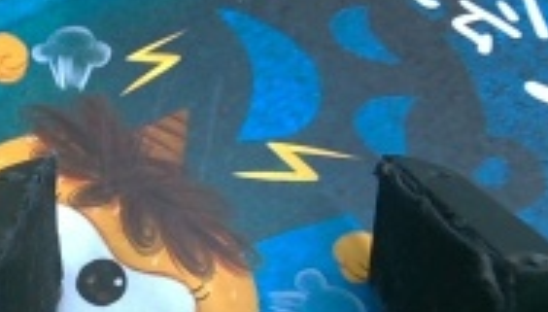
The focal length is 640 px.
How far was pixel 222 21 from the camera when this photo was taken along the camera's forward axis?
0.458 ft

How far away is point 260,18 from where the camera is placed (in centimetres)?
14.2

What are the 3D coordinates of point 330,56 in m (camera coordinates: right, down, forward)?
(0.011, -0.021, 0.138)

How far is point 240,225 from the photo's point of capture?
0.374 feet

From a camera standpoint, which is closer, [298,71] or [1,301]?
[1,301]

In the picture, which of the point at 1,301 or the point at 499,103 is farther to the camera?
the point at 499,103

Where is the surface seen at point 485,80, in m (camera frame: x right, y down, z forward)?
(0.042, -0.015, 0.139)

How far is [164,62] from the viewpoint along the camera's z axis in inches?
5.19

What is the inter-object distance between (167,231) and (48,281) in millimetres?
27

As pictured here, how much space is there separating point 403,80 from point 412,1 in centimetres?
2.3

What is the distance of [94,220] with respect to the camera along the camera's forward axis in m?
0.111

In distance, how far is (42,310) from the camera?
0.271 feet

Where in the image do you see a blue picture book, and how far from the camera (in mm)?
[424,4], 149 mm

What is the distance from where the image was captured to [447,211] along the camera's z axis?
8.0cm

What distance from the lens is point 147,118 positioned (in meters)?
0.124

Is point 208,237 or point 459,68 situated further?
point 459,68

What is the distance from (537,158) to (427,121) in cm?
2.1

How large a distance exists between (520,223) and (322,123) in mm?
57
